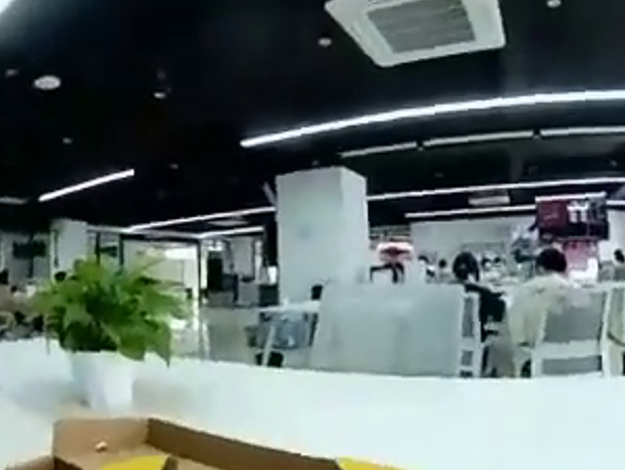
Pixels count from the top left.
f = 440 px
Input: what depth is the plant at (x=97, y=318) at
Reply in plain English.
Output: 2.7 feet or so.
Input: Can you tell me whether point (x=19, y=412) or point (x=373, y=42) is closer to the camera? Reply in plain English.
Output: Pretty sure it's point (x=19, y=412).
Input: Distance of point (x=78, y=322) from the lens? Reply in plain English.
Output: About 2.6 feet.
